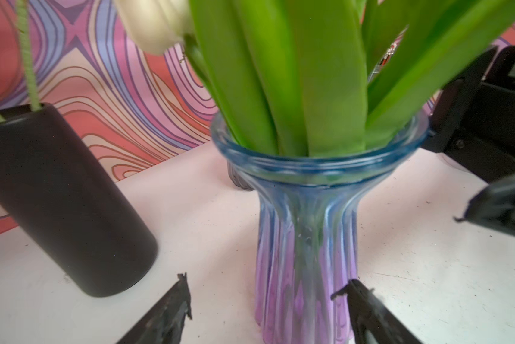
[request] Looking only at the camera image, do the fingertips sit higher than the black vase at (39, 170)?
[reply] no
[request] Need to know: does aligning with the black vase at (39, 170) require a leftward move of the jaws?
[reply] yes
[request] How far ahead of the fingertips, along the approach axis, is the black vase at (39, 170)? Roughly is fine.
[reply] approximately 10 centimetres
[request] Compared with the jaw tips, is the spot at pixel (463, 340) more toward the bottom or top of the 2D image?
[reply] bottom
